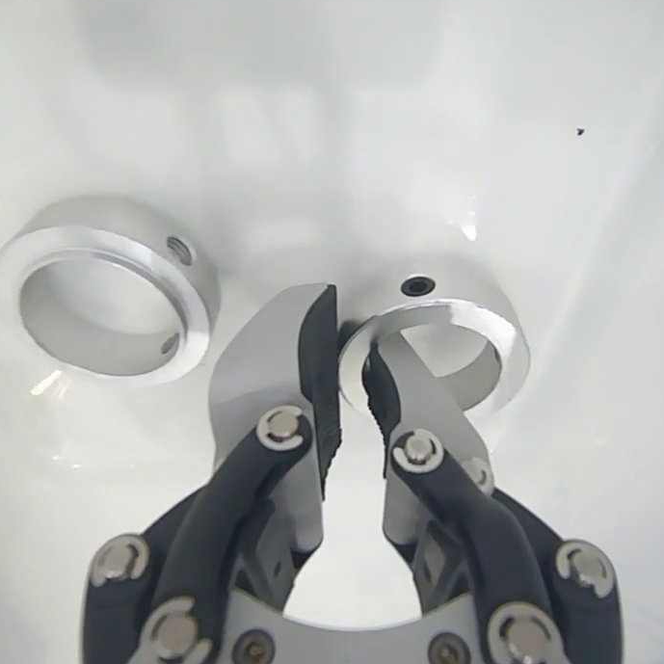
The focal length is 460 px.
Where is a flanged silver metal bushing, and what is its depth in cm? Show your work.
Pixel: (103, 281)
Endpoints: (38, 214), (189, 369)
Size in the image = sqrt((189 - 38)**2 + (369 - 214)**2) = 216 px
Actual size ~ 4.7 cm
Depth = focal length * actual size / size in the image = 460 * 4.7 / 216 = 10.0 cm
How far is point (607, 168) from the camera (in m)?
0.103
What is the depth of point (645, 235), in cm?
11.6
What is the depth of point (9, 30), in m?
0.079
